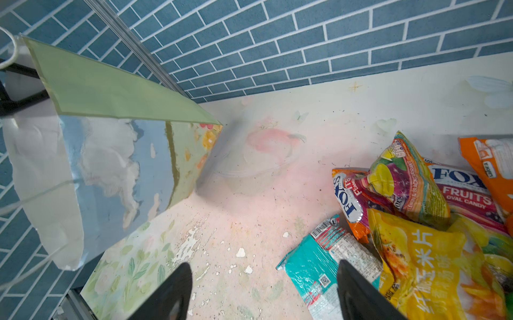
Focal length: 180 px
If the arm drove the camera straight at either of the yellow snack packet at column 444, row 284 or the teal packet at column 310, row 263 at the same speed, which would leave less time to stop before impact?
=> the yellow snack packet
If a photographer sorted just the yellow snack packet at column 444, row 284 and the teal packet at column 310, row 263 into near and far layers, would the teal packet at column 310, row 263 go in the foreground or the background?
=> the background
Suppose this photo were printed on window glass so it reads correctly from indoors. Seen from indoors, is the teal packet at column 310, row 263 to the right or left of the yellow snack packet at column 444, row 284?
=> left
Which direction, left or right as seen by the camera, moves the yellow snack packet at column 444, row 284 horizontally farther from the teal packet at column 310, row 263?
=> right
